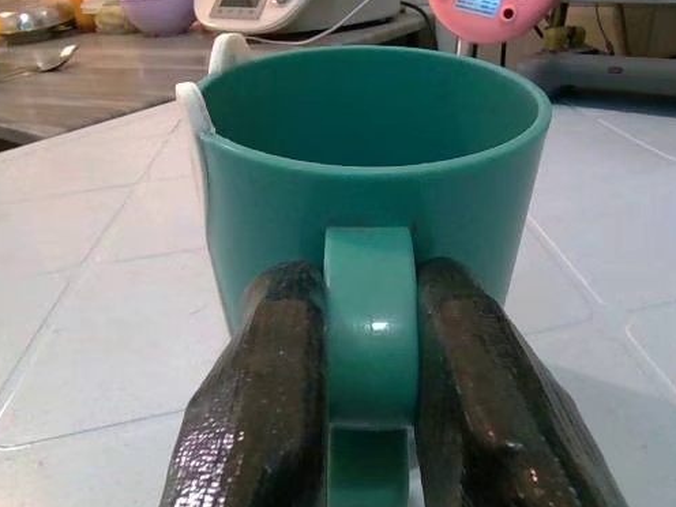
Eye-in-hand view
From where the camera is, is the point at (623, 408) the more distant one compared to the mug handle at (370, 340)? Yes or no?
Yes.
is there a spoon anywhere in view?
Yes, there's a spoon on the wooden surface at the upper left.
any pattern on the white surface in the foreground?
It has thin lines crossing it, like the joints between tiles.
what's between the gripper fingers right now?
The mug's handle
